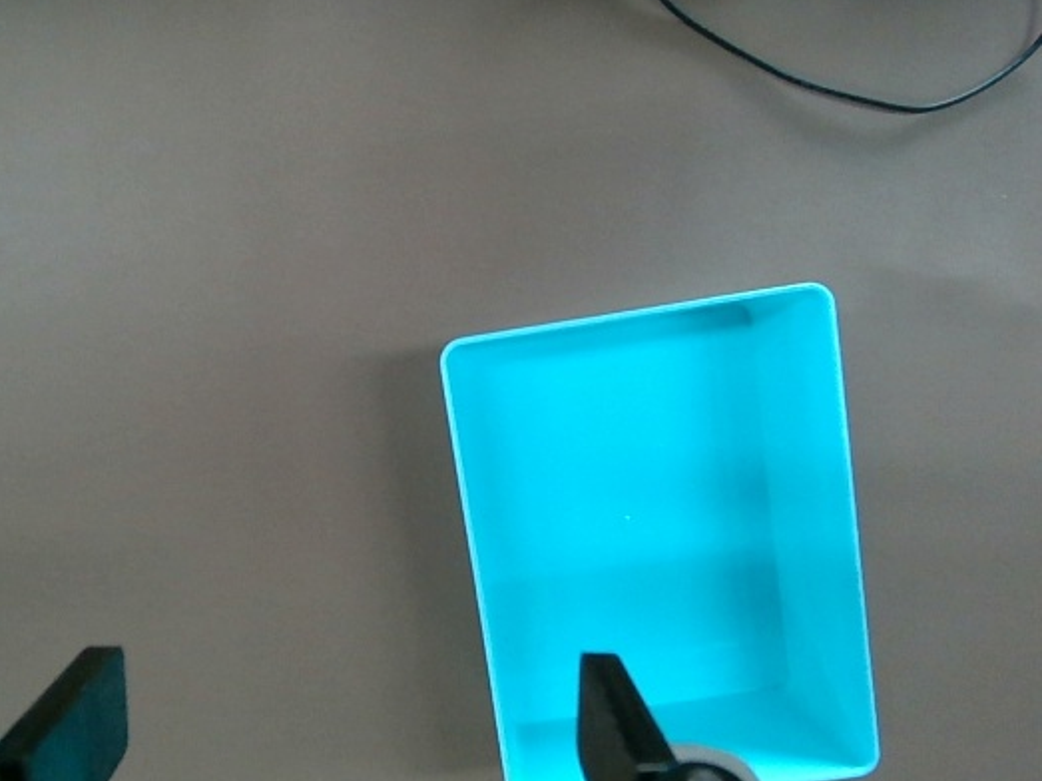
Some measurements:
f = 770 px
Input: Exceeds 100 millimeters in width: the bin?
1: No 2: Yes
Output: 2: Yes
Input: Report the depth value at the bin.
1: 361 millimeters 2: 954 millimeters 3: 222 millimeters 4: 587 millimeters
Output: 4: 587 millimeters
